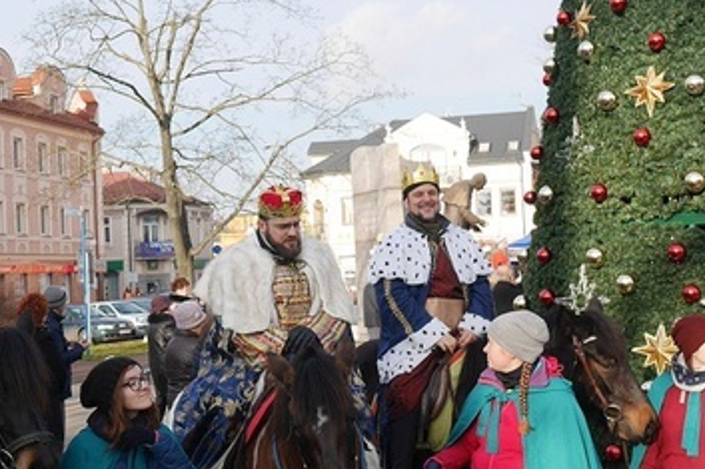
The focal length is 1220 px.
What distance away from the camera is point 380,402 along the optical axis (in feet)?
22.9

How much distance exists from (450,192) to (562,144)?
10.1 feet

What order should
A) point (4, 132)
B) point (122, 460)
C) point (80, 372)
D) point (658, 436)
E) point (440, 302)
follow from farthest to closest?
point (4, 132), point (80, 372), point (440, 302), point (658, 436), point (122, 460)

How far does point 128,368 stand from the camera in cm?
479

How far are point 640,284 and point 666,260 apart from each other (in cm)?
22

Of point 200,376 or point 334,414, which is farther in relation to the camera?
point 200,376

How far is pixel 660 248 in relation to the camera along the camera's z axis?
759 centimetres

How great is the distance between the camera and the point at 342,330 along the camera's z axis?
668cm

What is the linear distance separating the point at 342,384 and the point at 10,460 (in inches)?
55.8

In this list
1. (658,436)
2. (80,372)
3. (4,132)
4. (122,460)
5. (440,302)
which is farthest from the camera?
(4,132)

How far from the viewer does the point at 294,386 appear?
17.3ft

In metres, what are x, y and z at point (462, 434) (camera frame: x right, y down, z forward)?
(0.49, 0.89, 5.46)

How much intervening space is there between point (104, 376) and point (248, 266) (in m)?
2.10

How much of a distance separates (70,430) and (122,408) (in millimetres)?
13393

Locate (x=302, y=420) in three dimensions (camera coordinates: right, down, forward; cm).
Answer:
(-21, 79, 516)

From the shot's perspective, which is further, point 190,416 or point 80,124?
point 80,124

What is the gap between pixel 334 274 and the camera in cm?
695

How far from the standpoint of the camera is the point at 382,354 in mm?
7104

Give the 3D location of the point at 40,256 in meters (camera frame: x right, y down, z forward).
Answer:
(-15.97, 1.13, 62.10)

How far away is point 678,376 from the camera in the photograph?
19.8 feet

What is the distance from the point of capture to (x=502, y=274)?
1307 cm

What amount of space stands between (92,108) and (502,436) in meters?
67.3
